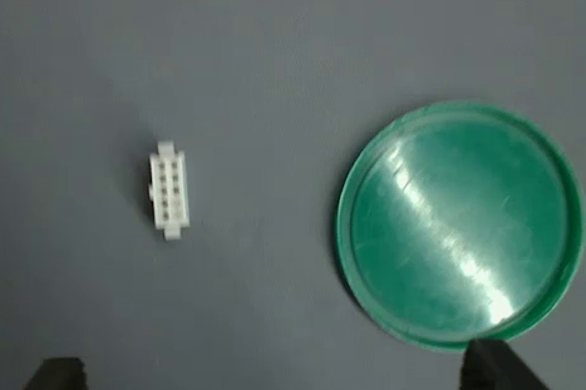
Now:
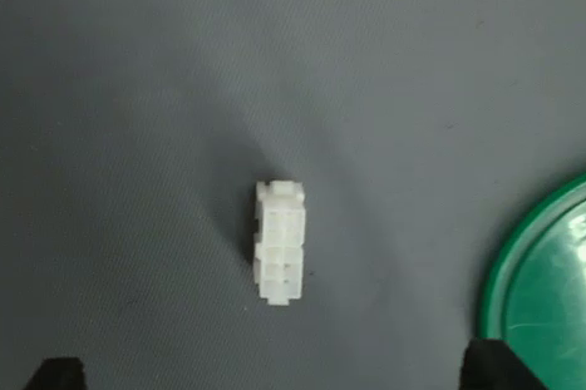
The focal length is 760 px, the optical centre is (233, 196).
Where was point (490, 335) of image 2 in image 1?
[342, 254]
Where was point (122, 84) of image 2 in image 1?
[42, 93]
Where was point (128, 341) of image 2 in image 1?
[65, 296]
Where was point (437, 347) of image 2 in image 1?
[306, 271]
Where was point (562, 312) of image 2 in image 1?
[394, 230]
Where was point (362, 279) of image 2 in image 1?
[240, 223]
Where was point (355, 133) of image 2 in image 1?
[219, 111]
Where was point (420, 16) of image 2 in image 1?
[252, 23]
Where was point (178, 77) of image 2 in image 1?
[84, 83]
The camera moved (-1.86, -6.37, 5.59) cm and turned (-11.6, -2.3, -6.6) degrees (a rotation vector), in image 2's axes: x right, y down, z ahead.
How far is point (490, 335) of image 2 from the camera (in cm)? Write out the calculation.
Same point in image 1: (342, 254)
Lens distortion: small
Corrected for the turn = (342, 254) rotated by (11.6, 2.3, 6.6) degrees = (375, 114)
Shift in y = 114 - 335 = -221 px
Pixels from centre = 114 - 196 = -82 px
Depth = (focal length × move down - pixels from centre × move ahead) / shift = (760 × (-6.37) - (-82) × 5.59) / (-221) = (-4841.2 - (-458.38)) / (-221) = -4382.82 / (-221) = 19.8 cm
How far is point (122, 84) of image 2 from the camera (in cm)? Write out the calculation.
Same point in image 1: (42, 93)
Lens distortion: small
Corrected for the turn = (42, 93) rotated by (11.6, 2.3, 6.6) degrees = (88, -89)
Shift in y = -89 - 84 = -173 px
Pixels from centre = -89 - 196 = -285 px
Depth = (focal length × move down - pixels from centre × move ahead) / shift = (760 × (-6.37) - (-285) × 5.59) / (-173) = (-4841.2 - (-1593.15)) / (-173) = -3248.05 / (-173) = 18.8 cm
